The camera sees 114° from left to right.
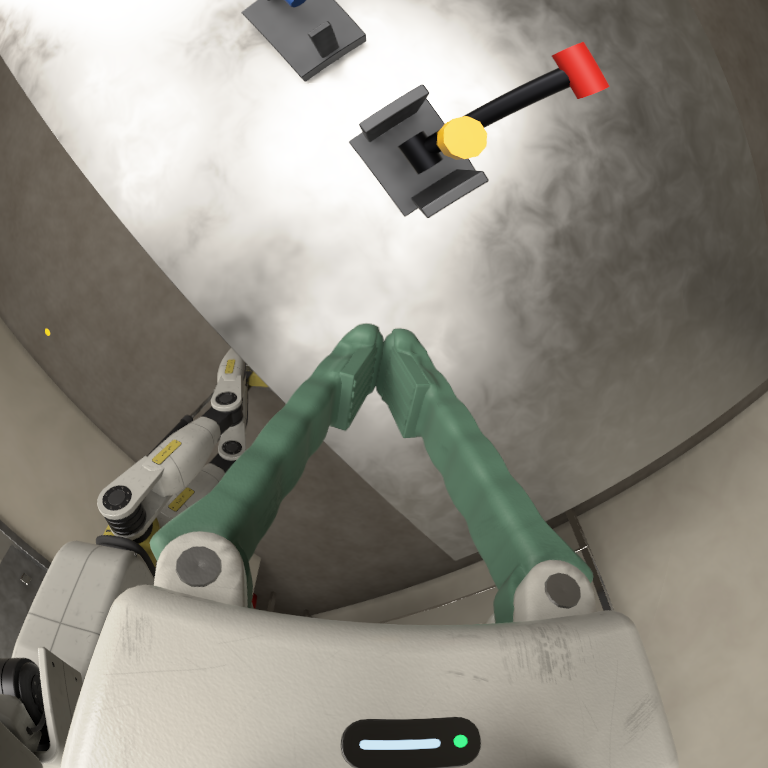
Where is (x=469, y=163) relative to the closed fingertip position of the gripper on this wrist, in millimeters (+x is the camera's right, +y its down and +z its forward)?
(107, -258, 238)

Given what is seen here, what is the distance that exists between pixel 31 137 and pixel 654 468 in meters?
3.836

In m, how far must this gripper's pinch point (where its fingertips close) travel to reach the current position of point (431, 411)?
0.049

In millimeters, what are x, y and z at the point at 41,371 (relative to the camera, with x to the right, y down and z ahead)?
(-1922, -70, 1571)

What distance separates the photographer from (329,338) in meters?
0.596

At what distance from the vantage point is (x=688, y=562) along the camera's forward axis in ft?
4.904

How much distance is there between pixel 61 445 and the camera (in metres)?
1.526

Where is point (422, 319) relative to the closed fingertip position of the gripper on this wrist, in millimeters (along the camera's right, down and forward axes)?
(60, -86, 404)

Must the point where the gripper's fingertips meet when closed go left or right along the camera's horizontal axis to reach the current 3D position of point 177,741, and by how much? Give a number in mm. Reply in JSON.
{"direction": "left", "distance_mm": 25}

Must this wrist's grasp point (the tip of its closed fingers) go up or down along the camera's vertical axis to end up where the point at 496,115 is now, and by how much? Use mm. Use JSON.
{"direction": "up", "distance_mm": 227}

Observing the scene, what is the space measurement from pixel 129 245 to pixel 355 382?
165.5cm

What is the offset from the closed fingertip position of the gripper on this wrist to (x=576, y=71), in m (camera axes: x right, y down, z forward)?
(0.157, -0.239, 0.036)

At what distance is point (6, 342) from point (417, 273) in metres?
2.297

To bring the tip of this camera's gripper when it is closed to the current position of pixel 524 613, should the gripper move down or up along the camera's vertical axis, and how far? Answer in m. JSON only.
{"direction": "down", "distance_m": 0.060}

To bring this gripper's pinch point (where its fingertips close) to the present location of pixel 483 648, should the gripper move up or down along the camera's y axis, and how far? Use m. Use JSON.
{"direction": "down", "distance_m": 0.054}

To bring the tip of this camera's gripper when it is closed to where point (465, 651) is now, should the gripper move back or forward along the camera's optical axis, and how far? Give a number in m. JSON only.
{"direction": "back", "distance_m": 0.127}

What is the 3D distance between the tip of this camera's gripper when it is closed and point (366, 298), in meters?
0.403

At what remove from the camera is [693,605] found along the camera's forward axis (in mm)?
1311

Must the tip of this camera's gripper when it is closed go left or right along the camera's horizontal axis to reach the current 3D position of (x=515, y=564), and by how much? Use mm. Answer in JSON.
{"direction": "right", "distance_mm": 35}

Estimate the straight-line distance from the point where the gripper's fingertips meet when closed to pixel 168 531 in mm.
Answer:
123
